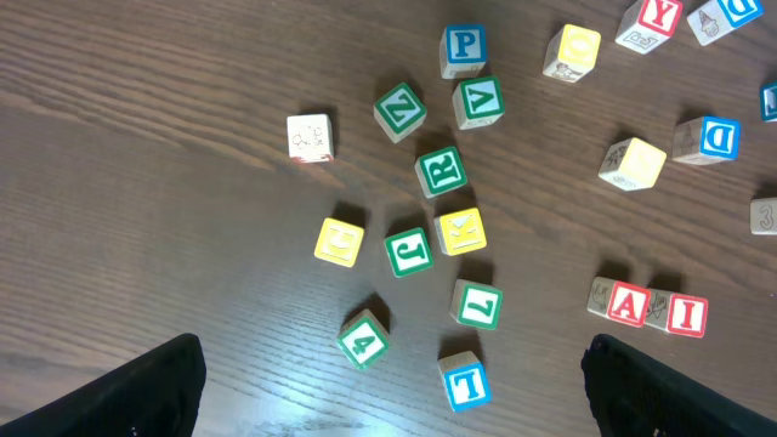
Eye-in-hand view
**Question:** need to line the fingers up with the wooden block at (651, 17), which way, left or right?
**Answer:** right

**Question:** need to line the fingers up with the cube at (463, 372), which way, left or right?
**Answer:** right

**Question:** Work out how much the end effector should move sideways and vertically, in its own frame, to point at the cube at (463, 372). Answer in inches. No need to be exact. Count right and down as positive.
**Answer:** [2, 6]

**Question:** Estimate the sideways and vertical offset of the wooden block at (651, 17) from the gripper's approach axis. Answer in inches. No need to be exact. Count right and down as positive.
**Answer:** [8, -3]

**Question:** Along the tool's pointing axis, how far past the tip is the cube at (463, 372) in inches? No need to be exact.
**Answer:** 5

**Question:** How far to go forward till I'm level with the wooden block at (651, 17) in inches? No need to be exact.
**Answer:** 11

